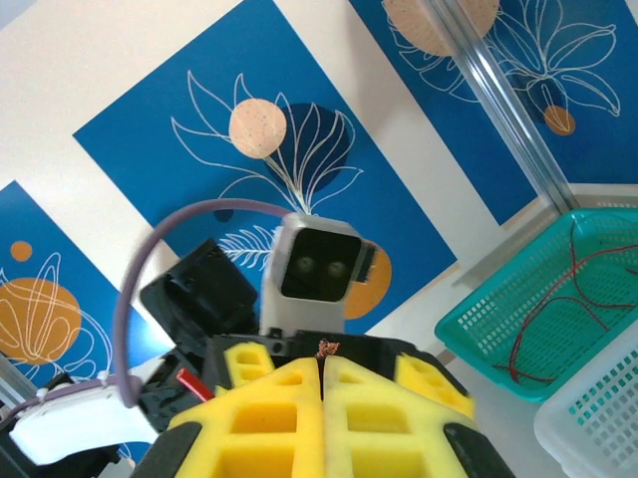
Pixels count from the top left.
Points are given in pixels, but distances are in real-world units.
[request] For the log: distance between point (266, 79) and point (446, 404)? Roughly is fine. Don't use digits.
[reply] Sixty-four centimetres
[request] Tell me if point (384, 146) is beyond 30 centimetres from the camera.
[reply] Yes
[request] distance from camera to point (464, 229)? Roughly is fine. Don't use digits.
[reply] Seventy-seven centimetres
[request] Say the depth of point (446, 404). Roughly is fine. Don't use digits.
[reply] Eighteen centimetres
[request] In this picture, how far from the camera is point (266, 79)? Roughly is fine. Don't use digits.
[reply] Sixty-eight centimetres
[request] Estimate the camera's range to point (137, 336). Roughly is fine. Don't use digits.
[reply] Seventy-two centimetres
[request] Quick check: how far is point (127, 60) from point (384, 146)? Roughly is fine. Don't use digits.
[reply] Forty-seven centimetres
